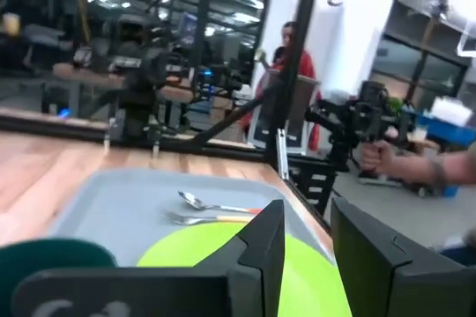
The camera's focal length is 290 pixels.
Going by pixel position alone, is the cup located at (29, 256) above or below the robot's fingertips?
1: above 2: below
2
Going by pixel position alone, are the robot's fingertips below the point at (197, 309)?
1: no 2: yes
1
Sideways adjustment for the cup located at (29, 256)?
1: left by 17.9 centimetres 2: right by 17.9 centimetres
1
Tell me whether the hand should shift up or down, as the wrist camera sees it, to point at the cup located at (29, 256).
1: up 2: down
2
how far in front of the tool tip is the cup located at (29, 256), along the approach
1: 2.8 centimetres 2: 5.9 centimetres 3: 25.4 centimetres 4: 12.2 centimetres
2
